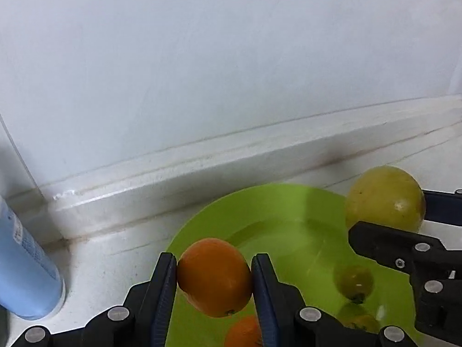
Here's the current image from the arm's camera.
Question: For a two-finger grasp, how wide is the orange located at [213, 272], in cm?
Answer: around 2.7 centimeters

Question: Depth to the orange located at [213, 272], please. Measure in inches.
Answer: around 4.1 inches

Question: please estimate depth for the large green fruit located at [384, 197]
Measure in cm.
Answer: around 12.9 centimeters

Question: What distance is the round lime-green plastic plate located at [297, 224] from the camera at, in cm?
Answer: around 24.8 centimeters

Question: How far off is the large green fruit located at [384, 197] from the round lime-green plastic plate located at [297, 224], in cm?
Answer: around 12.3 centimeters

